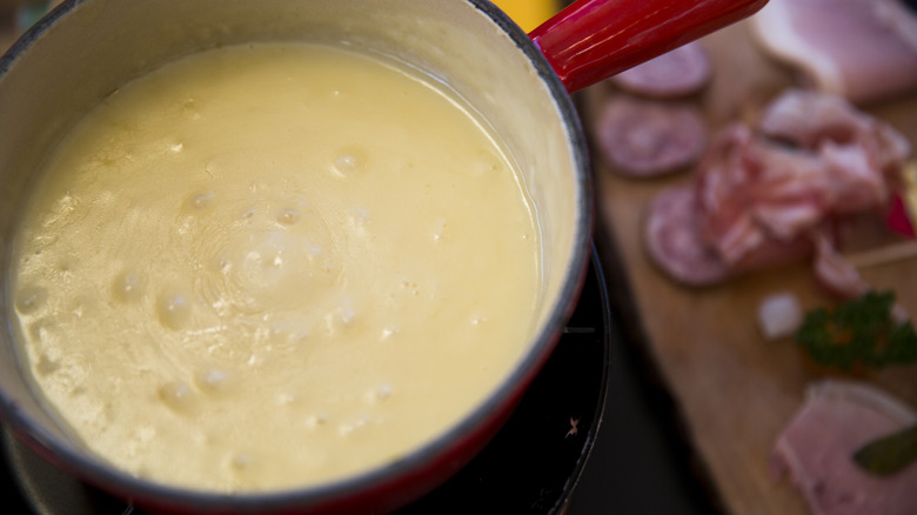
The actual length of the round ham slice at column 650, row 136 is close to 53 millimeters.
The estimated depth of the round ham slice at column 650, row 136 from the camera is 605 millimeters.
